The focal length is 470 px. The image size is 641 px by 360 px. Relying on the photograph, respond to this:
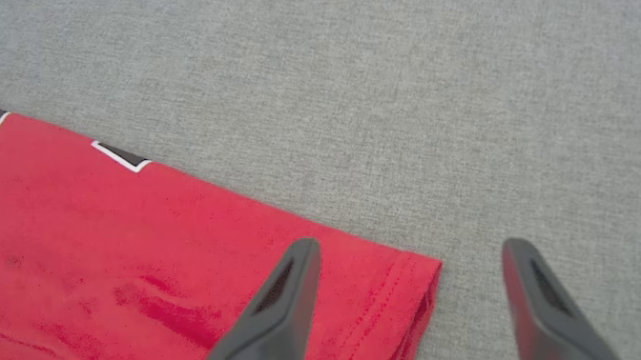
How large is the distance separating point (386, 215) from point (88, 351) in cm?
13.9

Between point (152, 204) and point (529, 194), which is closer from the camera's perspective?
point (529, 194)

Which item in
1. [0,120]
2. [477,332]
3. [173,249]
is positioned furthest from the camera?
[0,120]

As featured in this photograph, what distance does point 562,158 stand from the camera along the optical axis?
0.204 m

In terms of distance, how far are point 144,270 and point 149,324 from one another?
0.079ft

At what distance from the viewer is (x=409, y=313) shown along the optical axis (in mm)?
180

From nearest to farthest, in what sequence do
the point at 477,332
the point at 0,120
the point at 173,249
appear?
1. the point at 477,332
2. the point at 173,249
3. the point at 0,120

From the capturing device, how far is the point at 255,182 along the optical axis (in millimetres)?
233

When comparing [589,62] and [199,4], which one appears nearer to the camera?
[589,62]

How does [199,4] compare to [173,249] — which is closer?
[173,249]

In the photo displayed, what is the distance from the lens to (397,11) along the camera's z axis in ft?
0.876

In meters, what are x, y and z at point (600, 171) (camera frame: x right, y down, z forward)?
(0.127, -0.005, 0.197)

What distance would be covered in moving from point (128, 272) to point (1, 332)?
0.203 feet

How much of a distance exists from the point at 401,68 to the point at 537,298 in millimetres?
184

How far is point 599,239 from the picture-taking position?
18.3cm

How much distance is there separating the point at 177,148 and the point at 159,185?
2.6 cm

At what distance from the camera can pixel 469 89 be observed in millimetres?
232

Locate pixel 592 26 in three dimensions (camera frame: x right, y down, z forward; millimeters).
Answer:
(145, -84, 237)

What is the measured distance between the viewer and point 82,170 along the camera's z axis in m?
0.245

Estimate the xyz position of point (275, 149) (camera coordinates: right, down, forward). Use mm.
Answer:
(-21, -15, 239)

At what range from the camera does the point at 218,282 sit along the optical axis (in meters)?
0.207

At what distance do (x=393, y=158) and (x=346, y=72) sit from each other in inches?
2.28

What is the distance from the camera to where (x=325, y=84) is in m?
0.251
